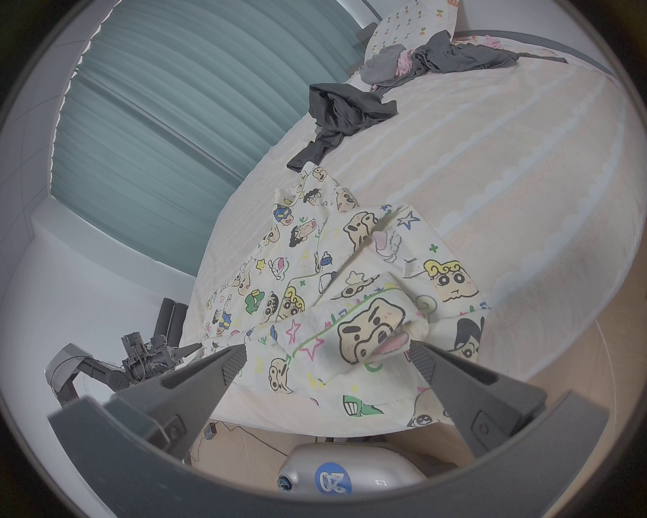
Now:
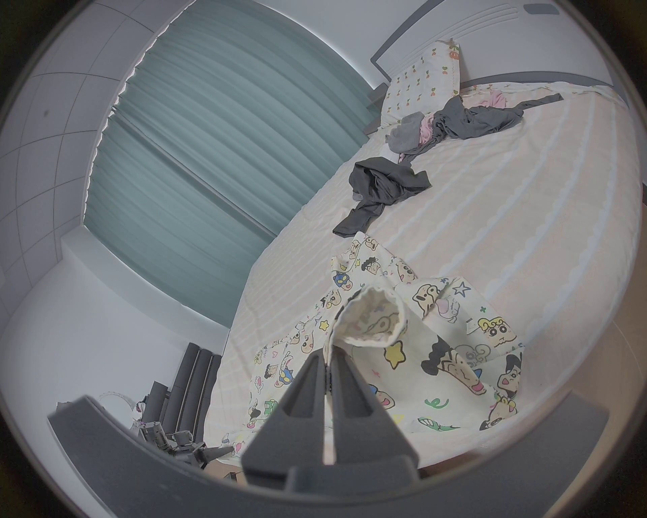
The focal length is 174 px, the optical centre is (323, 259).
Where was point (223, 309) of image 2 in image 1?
[192, 259]
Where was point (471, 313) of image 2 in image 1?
[417, 252]
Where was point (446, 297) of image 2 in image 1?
[387, 230]
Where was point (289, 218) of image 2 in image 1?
[257, 161]
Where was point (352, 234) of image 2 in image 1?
[303, 166]
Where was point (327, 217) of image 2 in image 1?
[289, 154]
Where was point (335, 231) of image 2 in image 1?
[289, 165]
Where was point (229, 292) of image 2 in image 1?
[200, 243]
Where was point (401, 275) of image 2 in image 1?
[339, 203]
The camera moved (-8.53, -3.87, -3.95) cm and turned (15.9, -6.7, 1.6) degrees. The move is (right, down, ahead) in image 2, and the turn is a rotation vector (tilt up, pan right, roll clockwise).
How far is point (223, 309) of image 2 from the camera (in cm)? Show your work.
In image 1: (192, 259)
Lens distortion: too large to triangulate
Depth ≈ 219.1 cm
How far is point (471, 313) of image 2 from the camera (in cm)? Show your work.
In image 1: (417, 252)
Lens distortion: too large to triangulate
Depth ≈ 17.5 cm
